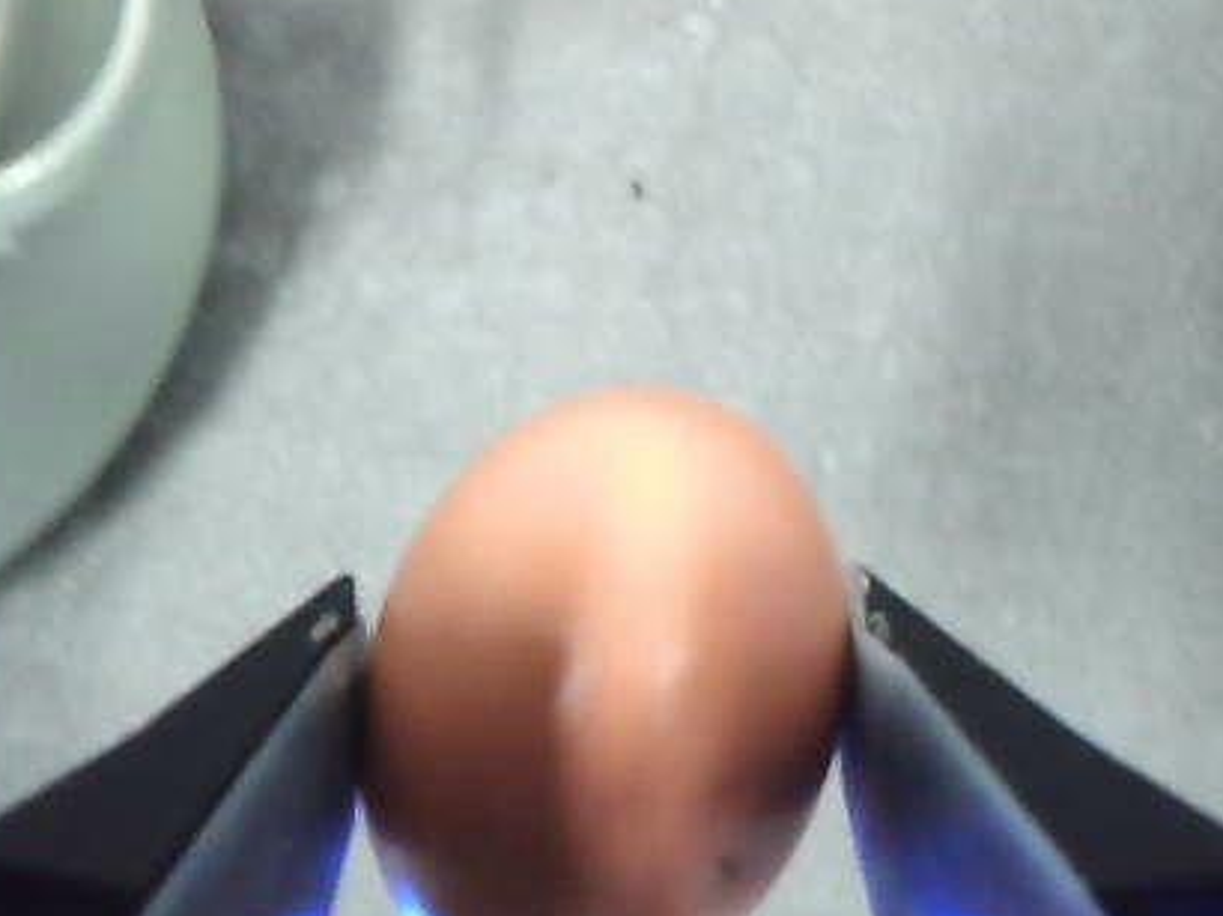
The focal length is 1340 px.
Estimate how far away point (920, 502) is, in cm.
31.5
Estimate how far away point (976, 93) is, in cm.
33.8
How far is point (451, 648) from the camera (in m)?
0.107
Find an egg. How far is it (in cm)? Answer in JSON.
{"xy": [610, 660], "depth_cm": 10.1}
